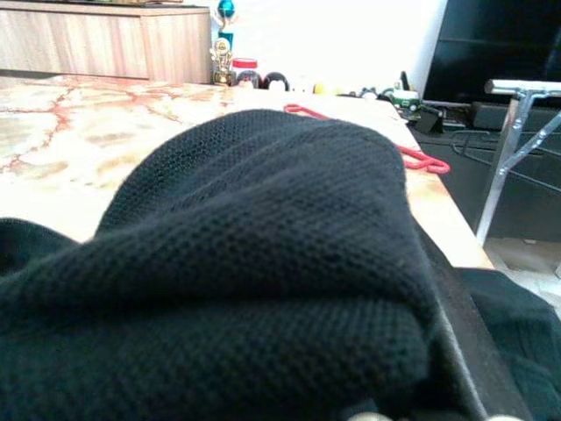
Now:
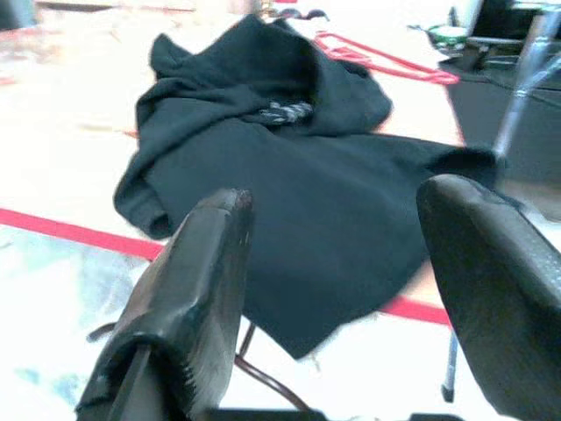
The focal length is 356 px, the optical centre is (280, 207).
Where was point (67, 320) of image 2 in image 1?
out of view
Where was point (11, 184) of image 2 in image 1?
out of view
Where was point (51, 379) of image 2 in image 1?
out of view
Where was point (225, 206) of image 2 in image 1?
moved
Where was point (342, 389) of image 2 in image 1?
out of view
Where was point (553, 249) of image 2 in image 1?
on the gripper
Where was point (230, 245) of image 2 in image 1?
on the gripper
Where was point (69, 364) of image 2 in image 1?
out of view
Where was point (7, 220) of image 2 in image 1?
out of view
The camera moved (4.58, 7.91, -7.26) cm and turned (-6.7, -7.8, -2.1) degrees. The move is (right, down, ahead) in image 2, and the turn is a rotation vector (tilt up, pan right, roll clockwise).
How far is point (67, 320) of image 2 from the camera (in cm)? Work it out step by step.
Match in image 1: out of view, so can't triangulate
Estimated depth ~ 101.9 cm
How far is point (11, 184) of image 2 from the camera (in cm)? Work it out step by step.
Match in image 1: out of view, so can't triangulate
Estimated depth ~ 26.3 cm
